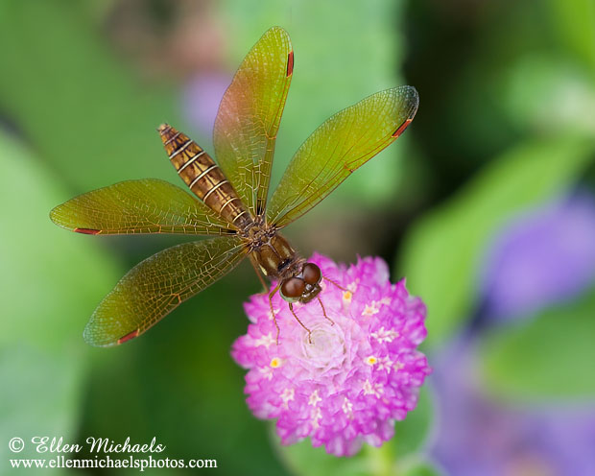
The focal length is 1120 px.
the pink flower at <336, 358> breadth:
19 millimetres
